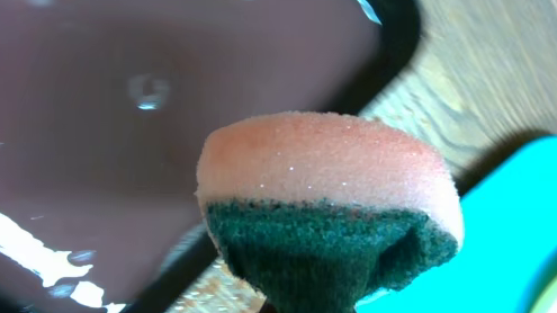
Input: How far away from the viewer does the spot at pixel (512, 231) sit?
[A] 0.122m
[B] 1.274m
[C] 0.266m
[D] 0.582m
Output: [C] 0.266m
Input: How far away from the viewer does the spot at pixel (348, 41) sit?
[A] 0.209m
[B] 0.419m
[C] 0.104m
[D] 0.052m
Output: [A] 0.209m
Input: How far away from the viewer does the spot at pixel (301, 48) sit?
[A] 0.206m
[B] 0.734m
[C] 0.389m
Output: [A] 0.206m
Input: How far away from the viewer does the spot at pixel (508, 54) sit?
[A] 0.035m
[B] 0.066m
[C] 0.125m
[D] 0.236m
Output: [D] 0.236m
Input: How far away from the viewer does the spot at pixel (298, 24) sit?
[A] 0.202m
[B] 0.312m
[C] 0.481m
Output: [A] 0.202m
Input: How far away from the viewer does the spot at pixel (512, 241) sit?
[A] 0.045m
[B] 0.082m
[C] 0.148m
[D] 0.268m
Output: [D] 0.268m
